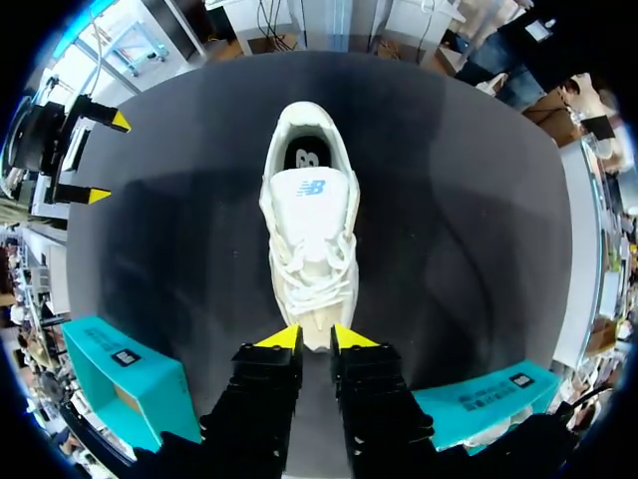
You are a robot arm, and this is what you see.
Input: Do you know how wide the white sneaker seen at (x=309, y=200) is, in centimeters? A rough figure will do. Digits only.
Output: 8
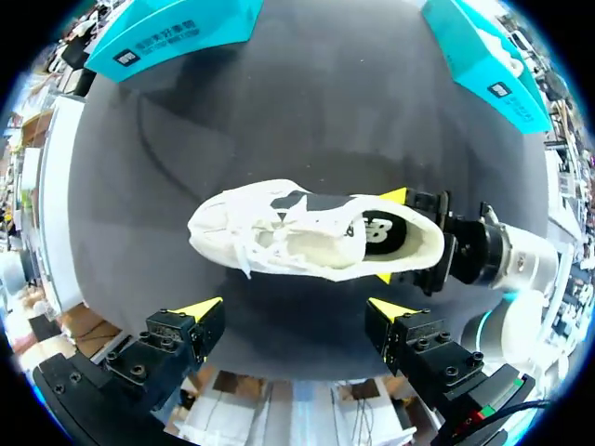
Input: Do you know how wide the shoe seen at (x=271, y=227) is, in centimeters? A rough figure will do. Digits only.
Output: 8
